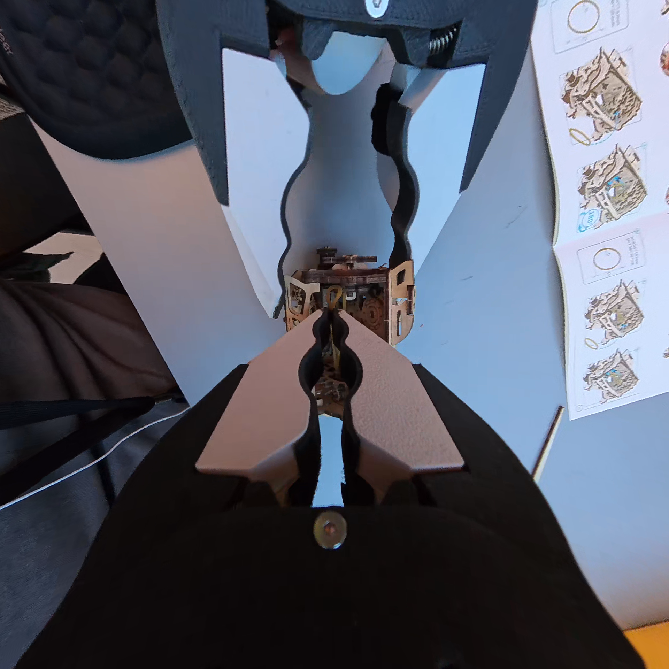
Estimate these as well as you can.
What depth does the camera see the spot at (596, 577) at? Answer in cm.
30.4 cm
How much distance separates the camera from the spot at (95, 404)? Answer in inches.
7.8 in
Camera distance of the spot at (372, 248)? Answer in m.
0.198 m
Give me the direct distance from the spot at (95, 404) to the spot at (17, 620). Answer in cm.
12.0 cm
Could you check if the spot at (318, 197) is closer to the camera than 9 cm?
no
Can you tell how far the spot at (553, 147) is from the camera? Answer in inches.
7.1 in
